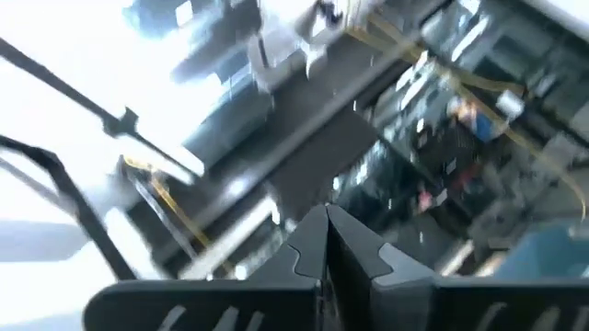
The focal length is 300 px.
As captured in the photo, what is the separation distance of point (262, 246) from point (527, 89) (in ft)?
10.52

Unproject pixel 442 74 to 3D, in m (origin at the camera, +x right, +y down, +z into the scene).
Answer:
(1.862, -1.191, 3.893)

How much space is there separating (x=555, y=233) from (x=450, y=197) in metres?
2.03

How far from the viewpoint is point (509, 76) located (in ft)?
12.62

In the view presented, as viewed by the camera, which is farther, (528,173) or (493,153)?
(528,173)

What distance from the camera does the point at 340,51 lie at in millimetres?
4144

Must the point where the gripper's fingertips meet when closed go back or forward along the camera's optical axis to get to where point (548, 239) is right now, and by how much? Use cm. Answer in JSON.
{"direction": "forward", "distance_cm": 37.1}

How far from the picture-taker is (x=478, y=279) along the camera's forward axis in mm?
35

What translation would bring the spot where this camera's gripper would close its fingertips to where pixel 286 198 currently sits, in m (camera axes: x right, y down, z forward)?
(-0.185, 0.400, 3.731)

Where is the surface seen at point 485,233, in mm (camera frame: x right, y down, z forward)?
(2035, 754, 3252)

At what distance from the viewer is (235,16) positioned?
3060 mm

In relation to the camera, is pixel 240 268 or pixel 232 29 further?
pixel 240 268

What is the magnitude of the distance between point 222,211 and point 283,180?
88.6 cm

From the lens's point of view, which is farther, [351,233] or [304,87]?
[304,87]

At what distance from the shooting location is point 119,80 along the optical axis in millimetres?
2640

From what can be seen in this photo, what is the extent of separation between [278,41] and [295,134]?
1173 millimetres

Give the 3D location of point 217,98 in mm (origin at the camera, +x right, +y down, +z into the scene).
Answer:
(-1020, -824, 3672)

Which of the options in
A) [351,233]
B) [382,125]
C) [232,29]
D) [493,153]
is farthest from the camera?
[382,125]

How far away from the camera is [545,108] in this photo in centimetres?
284.9

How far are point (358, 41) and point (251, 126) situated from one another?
1.91m

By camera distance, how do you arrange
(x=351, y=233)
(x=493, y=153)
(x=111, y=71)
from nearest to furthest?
1. (x=351, y=233)
2. (x=493, y=153)
3. (x=111, y=71)

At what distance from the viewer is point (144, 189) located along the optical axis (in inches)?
150.67

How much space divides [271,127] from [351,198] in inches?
55.01

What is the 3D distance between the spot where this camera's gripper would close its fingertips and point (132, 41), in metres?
3.00

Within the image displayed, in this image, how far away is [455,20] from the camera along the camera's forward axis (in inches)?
158.21

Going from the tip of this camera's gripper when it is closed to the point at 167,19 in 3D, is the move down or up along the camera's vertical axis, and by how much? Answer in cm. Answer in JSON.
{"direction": "up", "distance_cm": 131.1}

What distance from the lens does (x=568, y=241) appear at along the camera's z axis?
45.6cm
